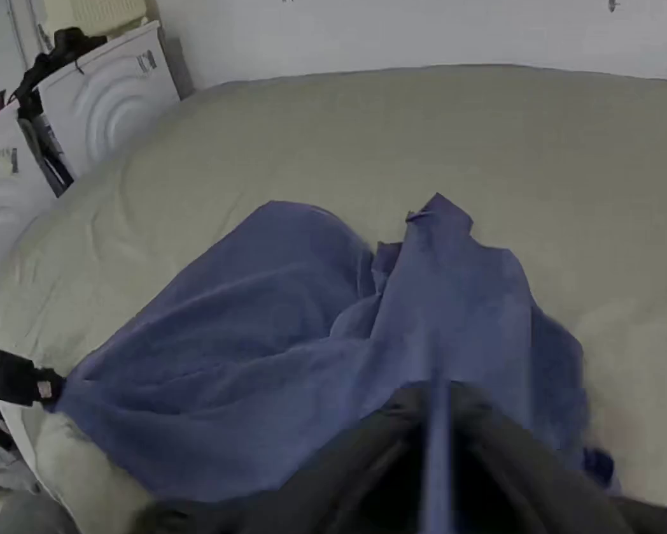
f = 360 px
[request] Looking at this photo, what's the depth of the spot at (442, 320)?
[reply] 256 millimeters
[request] Depth-wise, how much farther is the spot at (177, 66) than the spot at (155, 262)?
[reply] 945 millimeters
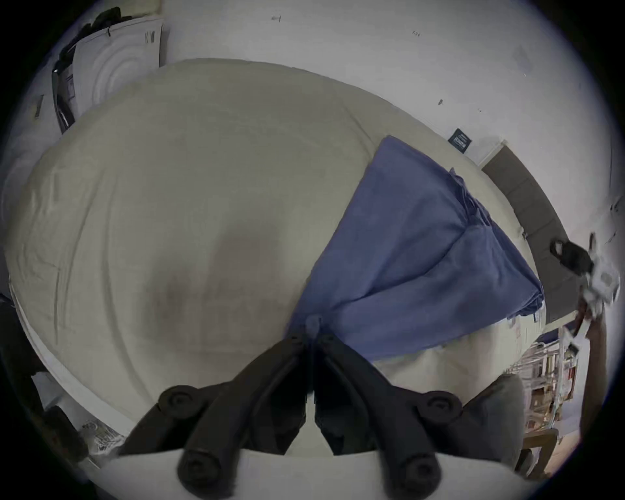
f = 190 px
[request] Looking at this photo, what's the depth of the spot at (298, 183)?
[reply] 176 millimeters
[request] Depth-wise, how much farther is the spot at (343, 124) than the spot at (253, 167)?
[reply] 115 millimeters
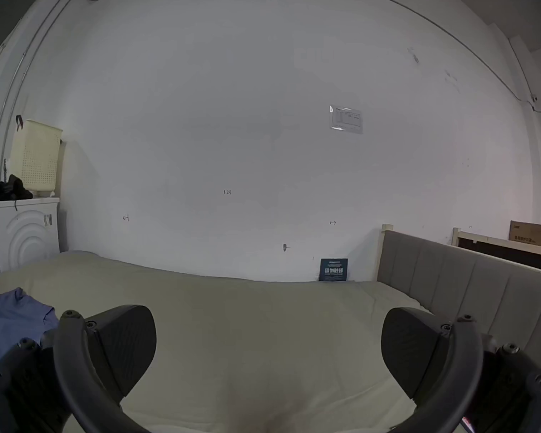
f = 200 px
[request] Looking at this photo, what's the depth of the spot at (147, 218)?
[reply] 1068 millimeters
[request] Depth-wise, how much farther is the spot at (156, 149) than the spot at (415, 277)?
[reply] 281 millimeters
